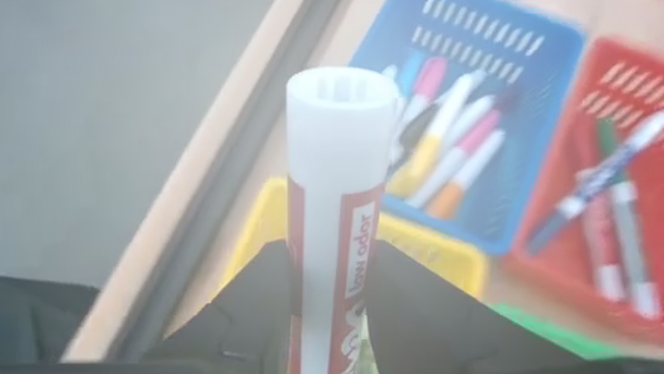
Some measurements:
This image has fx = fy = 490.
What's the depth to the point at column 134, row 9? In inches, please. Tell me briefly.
Depth: 54.8 inches.

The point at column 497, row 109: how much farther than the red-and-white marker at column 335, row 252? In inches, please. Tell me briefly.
Something like 9.2 inches.

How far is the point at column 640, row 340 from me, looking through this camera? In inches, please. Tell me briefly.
Approximately 11.2 inches.

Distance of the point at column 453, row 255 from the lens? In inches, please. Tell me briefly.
9.5 inches from the camera.

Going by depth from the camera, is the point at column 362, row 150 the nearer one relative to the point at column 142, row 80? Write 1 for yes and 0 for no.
1

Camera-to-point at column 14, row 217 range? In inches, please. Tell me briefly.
It's 44.2 inches away.

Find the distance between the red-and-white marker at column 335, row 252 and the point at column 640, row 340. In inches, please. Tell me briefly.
They're about 10.5 inches apart.

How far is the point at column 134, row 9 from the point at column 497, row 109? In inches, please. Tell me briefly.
~53.5 inches

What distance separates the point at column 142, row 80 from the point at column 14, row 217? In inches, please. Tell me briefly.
Estimated: 19.0 inches.

